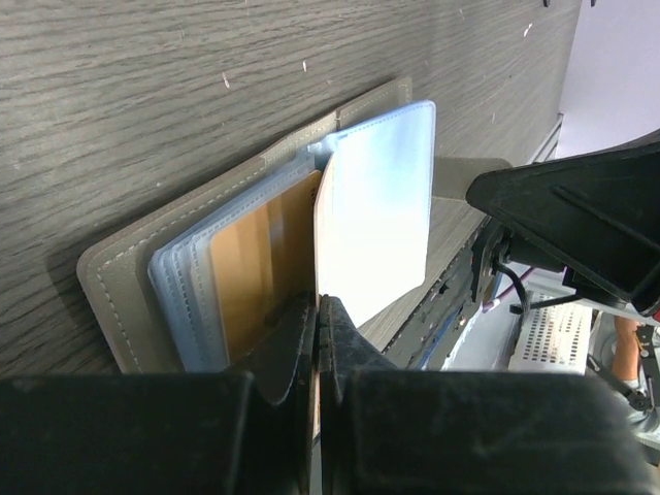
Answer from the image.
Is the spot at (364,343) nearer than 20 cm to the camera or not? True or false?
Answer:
True.
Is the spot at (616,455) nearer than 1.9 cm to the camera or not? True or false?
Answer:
False.
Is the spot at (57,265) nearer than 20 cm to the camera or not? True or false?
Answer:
True.
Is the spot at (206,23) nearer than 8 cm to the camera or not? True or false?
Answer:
False.
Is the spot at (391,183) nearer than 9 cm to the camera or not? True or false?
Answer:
False.
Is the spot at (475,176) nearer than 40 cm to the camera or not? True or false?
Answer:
True.
